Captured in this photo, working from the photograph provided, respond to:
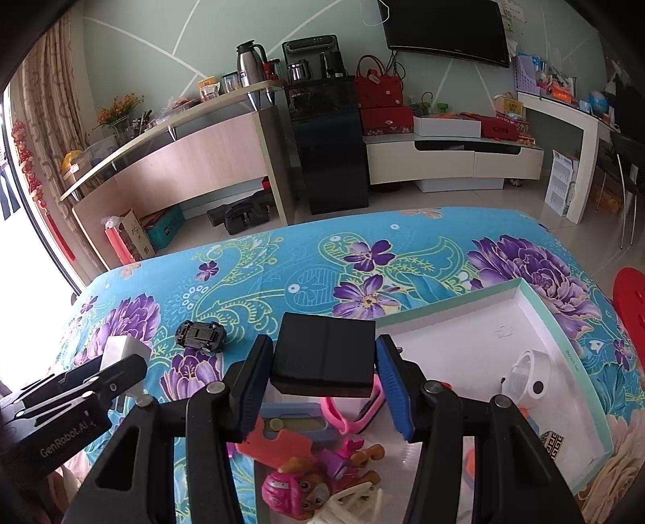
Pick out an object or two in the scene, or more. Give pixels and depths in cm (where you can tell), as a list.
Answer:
- pink dog toy (298, 490)
- white band (528, 375)
- pink band (354, 415)
- charger (121, 349): 12.8 cm
- black block (326, 356): 11.3 cm
- box (564, 343)

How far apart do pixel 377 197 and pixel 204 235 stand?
1052 mm

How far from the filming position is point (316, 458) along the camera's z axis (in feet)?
0.442

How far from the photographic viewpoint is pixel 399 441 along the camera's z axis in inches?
6.17

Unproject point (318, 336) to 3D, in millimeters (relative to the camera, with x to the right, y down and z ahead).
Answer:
(-1, 29, 121)

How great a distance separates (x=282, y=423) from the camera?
0.508ft

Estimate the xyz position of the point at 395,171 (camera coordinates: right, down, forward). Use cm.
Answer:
(39.2, -55.8, 117.6)

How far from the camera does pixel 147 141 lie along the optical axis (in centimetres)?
120.8

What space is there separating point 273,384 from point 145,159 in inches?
66.29

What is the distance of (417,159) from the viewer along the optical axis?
1118 mm

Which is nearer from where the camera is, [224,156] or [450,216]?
[450,216]

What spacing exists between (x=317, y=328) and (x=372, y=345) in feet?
0.095

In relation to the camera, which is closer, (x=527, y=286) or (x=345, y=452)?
(x=345, y=452)

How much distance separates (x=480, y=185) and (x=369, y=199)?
2.464 ft

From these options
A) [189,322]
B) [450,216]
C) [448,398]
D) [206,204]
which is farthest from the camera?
[206,204]

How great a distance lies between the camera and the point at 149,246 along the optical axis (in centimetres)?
130.1

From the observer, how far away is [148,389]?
0.224 meters

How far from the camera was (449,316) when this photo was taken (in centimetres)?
22.6
